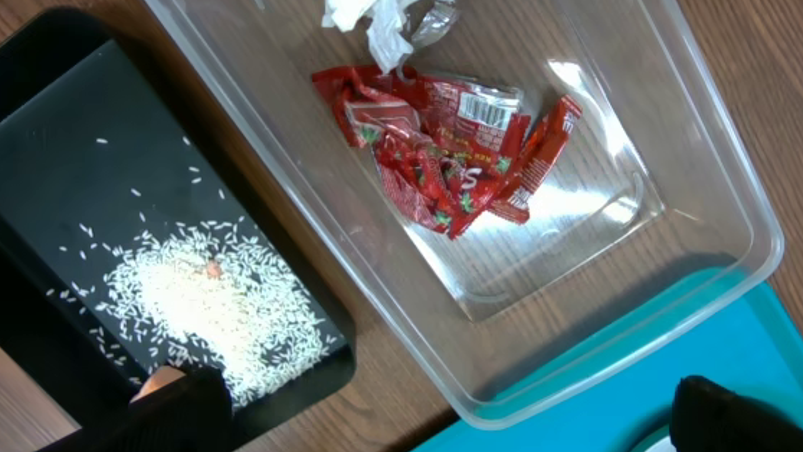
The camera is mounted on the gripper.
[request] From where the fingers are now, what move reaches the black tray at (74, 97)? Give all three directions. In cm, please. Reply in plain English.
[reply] 23.8 cm to the left, 1.8 cm up and 22.6 cm forward from the fingertips.
